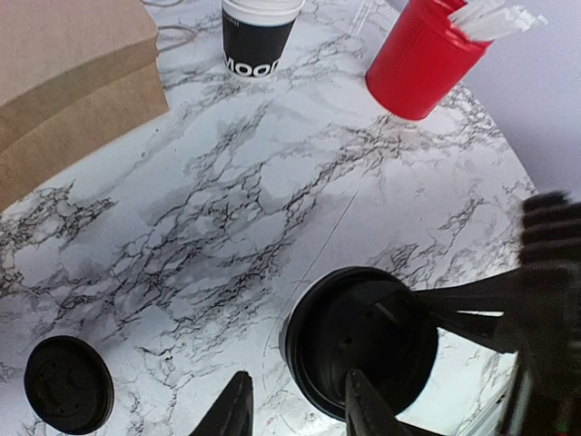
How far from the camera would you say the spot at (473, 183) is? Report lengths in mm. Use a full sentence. The range from the camera to the spot at (473, 183) is 364mm.
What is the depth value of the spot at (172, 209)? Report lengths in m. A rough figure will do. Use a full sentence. The camera is separated from the spot at (172, 209) by 0.26m.
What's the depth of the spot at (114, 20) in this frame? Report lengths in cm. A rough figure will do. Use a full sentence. From the lens, the spot at (114, 20) is about 19cm away.
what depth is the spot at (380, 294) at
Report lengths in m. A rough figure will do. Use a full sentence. The distance from the camera to the spot at (380, 294) is 0.15m.
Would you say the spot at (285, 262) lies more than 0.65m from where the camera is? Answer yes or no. no
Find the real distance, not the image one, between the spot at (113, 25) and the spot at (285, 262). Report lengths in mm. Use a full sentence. Going straight from the spot at (113, 25) to the spot at (285, 262) covers 258mm.
